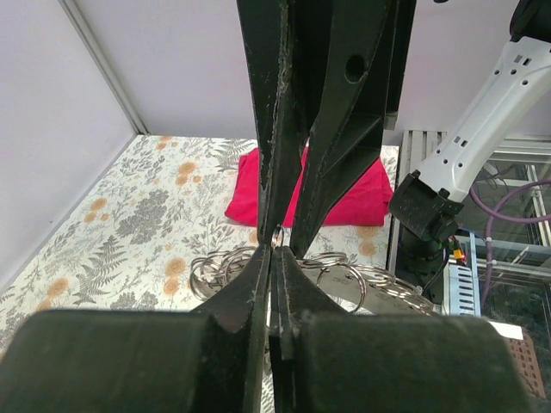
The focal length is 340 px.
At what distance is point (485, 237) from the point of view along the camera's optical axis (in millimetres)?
539

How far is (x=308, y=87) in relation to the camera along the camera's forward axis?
14.5cm

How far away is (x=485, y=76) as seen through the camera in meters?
0.627

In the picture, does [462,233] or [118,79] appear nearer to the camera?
[462,233]

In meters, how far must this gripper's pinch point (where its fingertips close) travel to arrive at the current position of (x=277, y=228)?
0.013

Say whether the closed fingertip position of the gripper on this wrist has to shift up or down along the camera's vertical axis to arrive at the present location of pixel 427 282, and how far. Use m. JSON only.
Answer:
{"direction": "down", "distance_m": 0.090}

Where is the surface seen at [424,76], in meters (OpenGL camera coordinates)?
(0.292, 0.268, -0.657)

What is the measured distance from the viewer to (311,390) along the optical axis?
1.19 inches

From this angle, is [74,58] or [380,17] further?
[74,58]

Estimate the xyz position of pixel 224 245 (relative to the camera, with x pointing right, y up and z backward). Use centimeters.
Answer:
(-10.1, -6.5, -63.1)

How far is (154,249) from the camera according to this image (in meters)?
0.655

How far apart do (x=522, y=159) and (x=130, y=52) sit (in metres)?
0.906

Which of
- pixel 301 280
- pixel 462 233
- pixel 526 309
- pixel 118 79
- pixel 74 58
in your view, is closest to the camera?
pixel 301 280

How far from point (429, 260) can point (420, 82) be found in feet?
1.218

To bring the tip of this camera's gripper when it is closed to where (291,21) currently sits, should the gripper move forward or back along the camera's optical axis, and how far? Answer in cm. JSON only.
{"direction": "back", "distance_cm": 2.3}

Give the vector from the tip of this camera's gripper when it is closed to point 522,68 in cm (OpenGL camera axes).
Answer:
(27.7, 17.8, -22.0)

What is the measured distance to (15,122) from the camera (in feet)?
2.188

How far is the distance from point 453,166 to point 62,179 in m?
0.813

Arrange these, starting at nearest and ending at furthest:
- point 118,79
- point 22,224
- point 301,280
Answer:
1. point 301,280
2. point 22,224
3. point 118,79

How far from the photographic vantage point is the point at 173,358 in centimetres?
3.1

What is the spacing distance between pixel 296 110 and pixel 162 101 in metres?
0.846

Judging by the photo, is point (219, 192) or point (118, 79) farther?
point (118, 79)

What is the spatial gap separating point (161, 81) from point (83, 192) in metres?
0.340

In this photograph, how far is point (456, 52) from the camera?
609mm

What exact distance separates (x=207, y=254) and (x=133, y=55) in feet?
1.770

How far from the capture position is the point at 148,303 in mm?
577

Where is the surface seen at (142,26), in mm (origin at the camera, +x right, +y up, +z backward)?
(-304, 416, -743)
